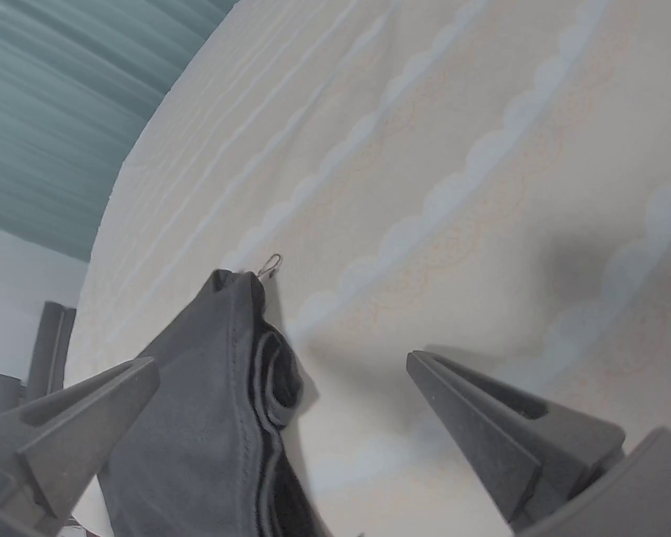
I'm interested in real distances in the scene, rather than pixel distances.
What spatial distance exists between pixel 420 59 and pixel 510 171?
0.329ft

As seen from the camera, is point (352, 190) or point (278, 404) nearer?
point (278, 404)

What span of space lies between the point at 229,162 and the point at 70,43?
1.558 meters

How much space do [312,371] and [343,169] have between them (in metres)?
0.116

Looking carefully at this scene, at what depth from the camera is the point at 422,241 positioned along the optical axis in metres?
0.123

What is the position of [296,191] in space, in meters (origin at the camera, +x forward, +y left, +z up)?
(0.180, 0.026, 0.052)

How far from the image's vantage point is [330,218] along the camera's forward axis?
0.157m

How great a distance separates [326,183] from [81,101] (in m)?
1.740

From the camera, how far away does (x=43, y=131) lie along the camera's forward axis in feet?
2.835

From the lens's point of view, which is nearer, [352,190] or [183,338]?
[352,190]

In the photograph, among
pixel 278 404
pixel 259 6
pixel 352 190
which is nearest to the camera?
pixel 278 404

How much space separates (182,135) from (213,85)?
0.117m

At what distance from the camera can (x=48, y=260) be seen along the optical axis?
4.661 ft

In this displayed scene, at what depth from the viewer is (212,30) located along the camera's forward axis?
95.6cm

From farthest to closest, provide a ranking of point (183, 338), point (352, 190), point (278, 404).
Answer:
point (183, 338) > point (352, 190) > point (278, 404)

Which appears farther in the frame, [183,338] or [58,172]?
[58,172]

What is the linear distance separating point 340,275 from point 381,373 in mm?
52

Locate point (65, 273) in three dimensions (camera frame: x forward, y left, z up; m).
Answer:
(1.523, 2.122, -0.131)

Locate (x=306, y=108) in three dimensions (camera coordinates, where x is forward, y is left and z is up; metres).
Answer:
(0.201, 0.020, 0.132)

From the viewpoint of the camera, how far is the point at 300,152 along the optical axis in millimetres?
189

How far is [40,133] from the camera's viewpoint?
860 millimetres

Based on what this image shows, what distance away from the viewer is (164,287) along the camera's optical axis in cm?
26.4

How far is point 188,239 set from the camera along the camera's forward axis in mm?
262
